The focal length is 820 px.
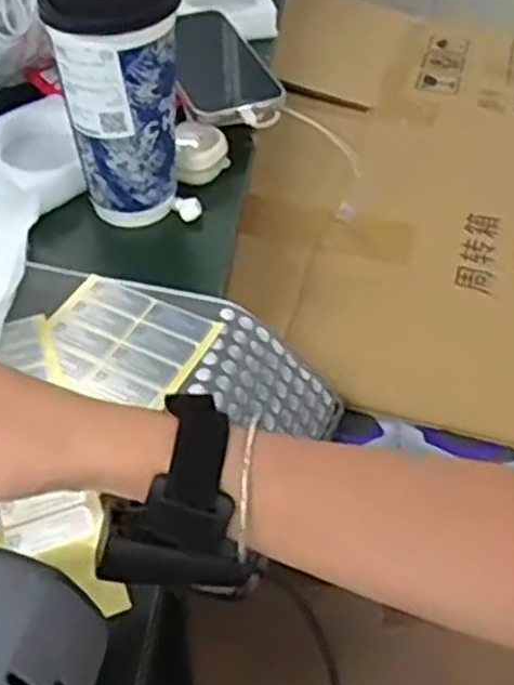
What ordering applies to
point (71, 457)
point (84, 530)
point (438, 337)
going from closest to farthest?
1. point (71, 457)
2. point (84, 530)
3. point (438, 337)

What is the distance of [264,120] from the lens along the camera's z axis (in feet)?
2.16

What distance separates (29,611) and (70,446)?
67mm

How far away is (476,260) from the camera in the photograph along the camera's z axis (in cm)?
71.4

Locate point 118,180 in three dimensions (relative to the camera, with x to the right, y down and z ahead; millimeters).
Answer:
(-97, -113, 560)

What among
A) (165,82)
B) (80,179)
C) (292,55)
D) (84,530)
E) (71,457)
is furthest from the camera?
(292,55)

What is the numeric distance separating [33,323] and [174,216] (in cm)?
13.9

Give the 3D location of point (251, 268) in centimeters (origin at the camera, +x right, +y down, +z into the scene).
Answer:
(-0.5, -6.6, 72.2)

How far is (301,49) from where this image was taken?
1.15 metres

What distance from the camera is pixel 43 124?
2.127ft

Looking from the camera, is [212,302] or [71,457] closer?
[71,457]

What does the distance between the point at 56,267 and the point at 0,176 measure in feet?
0.28

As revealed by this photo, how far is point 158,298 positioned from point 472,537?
0.28 metres

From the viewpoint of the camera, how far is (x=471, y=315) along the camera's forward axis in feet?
2.22

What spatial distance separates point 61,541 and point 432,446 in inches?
11.20

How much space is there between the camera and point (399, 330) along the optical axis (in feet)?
2.20

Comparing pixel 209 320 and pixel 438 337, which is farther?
pixel 438 337

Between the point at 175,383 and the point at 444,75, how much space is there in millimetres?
595

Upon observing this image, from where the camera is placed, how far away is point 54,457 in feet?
1.09

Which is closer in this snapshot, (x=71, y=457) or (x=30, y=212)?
(x=71, y=457)

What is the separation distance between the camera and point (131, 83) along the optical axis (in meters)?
0.50

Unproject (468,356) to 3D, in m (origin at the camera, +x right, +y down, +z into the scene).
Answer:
(0.164, 0.010, 0.648)

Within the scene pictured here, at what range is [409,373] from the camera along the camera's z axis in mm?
646
